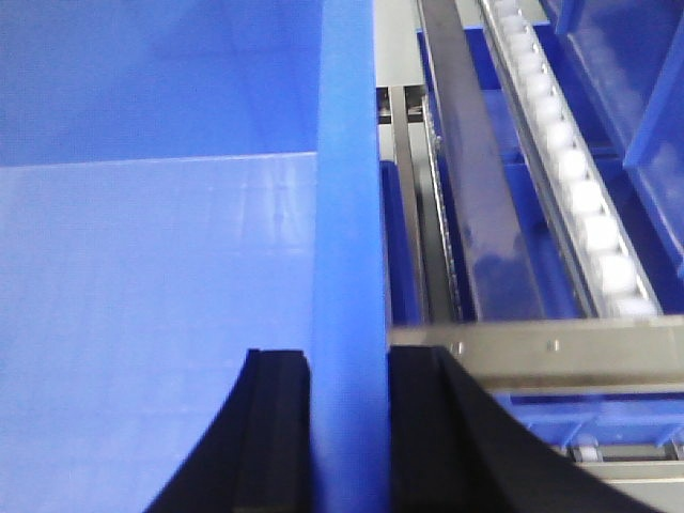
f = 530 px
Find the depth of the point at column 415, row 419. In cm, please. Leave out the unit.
8.9
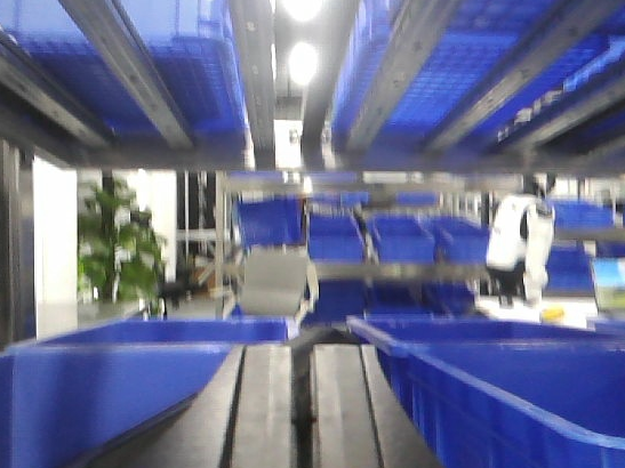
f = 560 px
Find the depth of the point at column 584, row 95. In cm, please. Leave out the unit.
88.0
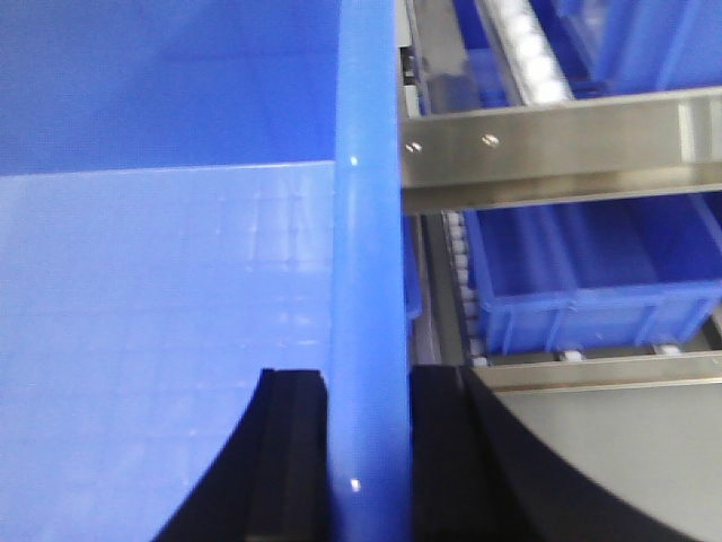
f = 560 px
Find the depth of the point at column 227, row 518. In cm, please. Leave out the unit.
7.3
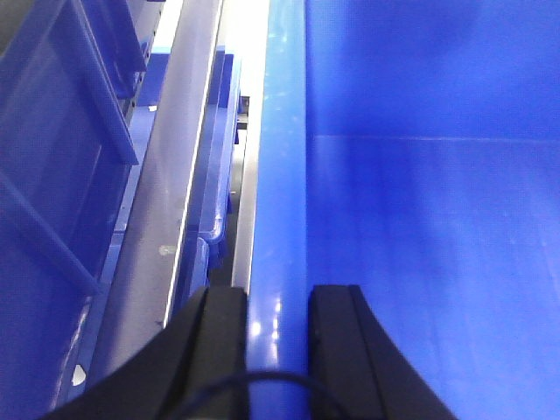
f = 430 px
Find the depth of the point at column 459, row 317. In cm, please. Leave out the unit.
27.3
